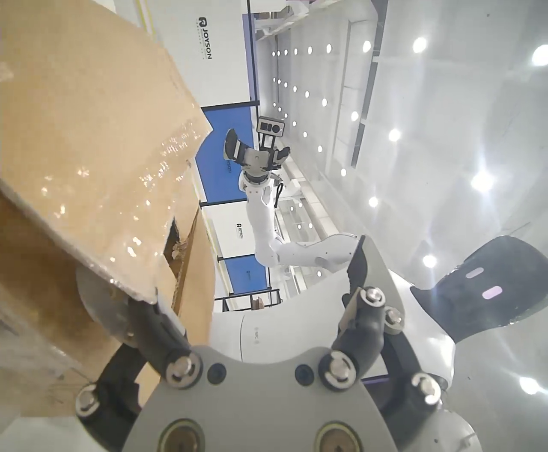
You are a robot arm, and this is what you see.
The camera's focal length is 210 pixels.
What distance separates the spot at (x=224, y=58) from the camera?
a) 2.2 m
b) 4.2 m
a
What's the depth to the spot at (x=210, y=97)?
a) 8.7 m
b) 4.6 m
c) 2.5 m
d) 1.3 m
c
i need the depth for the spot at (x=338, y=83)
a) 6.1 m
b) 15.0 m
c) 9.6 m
a
